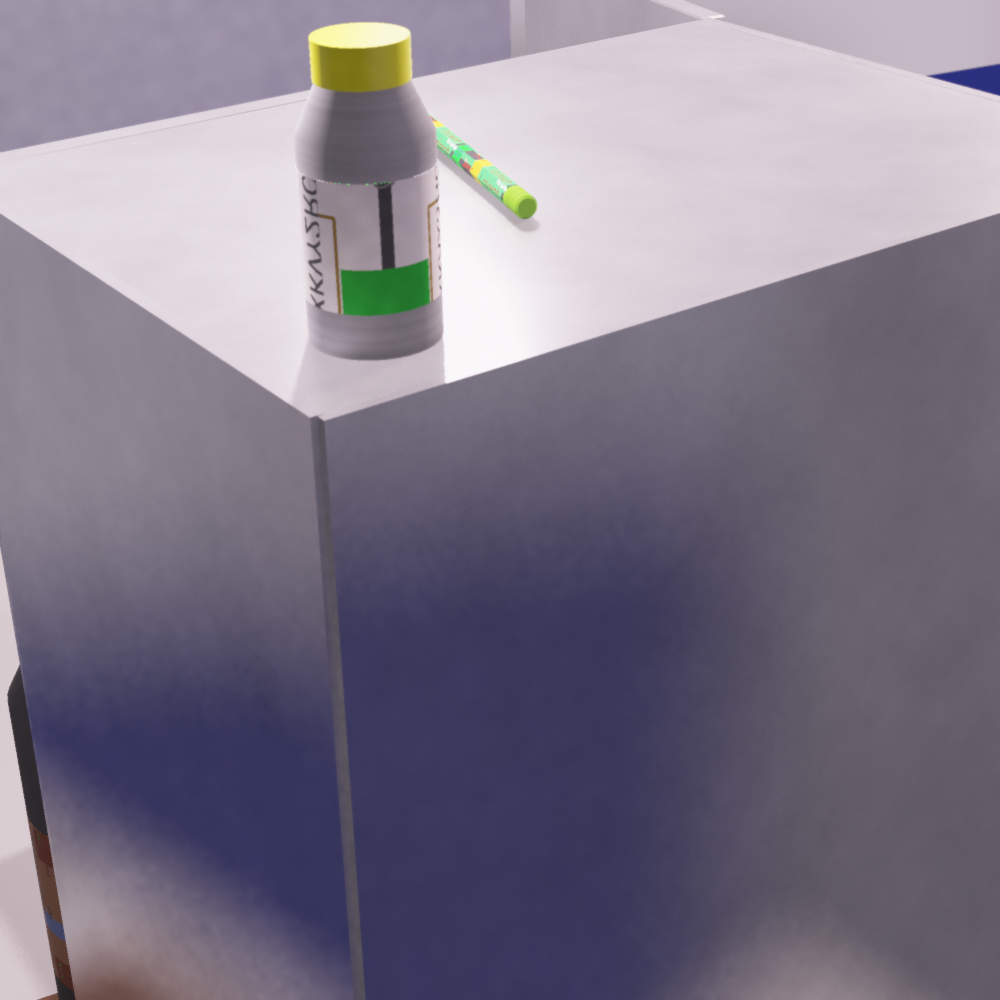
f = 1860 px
Find the distance between the pencil seen at x=485, y=173 and the camera. (Unit: millimeters) 717 mm
Is it more than 1000 mm from the camera to the bottle seen at x=368, y=198? No
From this vantage point, how far off is the spot at pixel x=317, y=155? (Unit: millimeters) 552 mm
Measure the straight-line distance from the bottle seen at x=368, y=198 to the spot at pixel x=10, y=860. (Unit: millimeters) 864 mm
please estimate depth for the spot at pixel x=270, y=196
(Unit: millimeters) 722 mm
The spot at pixel x=369, y=21 vs the spot at pixel x=38, y=871: is the first one nearer the camera? No
Between the spot at pixel x=115, y=942 and the spot at pixel x=10, y=860, which is at greater depth? The spot at pixel x=10, y=860
